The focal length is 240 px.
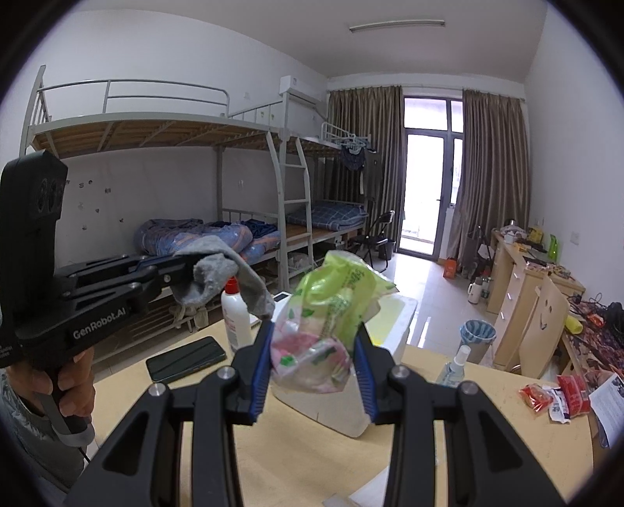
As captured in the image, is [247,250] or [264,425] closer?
[264,425]

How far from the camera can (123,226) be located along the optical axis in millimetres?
1654

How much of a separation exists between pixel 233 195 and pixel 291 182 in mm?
1075

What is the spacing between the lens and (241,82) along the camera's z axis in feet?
7.23

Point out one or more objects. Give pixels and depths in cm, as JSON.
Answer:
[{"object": "grey cloth", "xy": [218, 277], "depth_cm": 14.0}, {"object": "wooden table", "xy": [273, 449], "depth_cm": 25.6}, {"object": "dark phone", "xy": [185, 359], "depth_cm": 39.1}, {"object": "foam box", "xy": [399, 337], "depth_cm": 26.1}]

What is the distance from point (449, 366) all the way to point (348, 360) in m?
0.30

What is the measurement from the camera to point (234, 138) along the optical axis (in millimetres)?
1925

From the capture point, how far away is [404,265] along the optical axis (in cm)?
317.2

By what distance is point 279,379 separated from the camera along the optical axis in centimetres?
9.0

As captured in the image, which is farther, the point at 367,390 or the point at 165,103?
the point at 165,103

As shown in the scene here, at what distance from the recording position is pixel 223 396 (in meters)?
0.07

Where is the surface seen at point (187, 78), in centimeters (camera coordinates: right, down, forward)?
(-131.1, -196.8, 167.0)

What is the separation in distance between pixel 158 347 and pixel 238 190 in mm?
2040

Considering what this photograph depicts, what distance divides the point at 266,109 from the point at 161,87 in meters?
1.49

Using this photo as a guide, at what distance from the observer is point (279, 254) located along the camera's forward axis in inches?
82.19

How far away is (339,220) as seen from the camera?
317.2 centimetres

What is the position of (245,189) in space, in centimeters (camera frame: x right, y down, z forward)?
(-84.4, -95.1, 281.5)

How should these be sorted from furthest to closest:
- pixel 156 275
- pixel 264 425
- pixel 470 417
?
pixel 264 425 > pixel 156 275 > pixel 470 417
